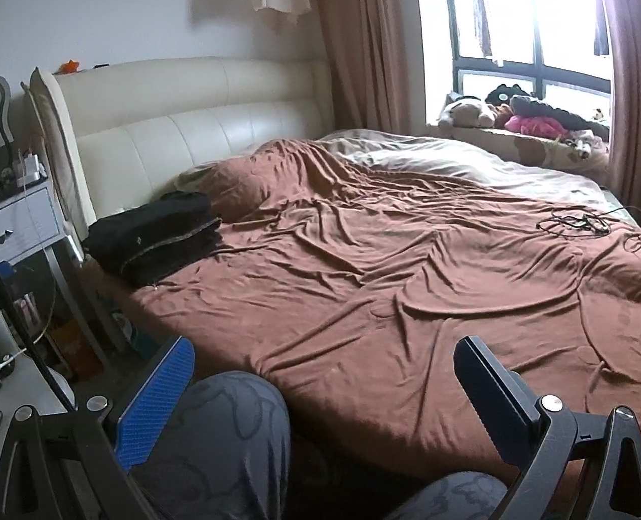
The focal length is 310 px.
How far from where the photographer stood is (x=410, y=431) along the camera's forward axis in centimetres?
29.6

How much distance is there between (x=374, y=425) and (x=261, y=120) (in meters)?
1.430

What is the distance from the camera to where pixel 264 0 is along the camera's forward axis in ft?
3.461

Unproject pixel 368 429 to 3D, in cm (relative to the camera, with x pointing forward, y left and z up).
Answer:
(31.2, -5.2, -18.8)

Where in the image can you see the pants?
(157, 236)

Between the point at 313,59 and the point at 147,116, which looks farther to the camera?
the point at 313,59

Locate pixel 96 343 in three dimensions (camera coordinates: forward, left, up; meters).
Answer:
(0.846, 0.754, -0.283)

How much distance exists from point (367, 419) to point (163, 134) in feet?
3.620

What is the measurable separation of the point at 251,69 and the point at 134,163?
0.777 meters

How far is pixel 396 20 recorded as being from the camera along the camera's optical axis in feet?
4.547

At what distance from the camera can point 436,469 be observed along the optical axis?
265mm

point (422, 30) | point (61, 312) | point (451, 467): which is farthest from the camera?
point (422, 30)

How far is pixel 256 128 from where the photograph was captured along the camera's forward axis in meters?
1.376

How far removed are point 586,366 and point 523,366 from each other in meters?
0.109

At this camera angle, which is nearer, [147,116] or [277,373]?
[277,373]

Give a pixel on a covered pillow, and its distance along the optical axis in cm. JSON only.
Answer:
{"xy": [237, 180], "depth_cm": 90.8}

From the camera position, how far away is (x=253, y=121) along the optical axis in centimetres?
136.2

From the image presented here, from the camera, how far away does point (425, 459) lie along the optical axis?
271 mm

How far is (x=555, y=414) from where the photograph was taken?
0.062m
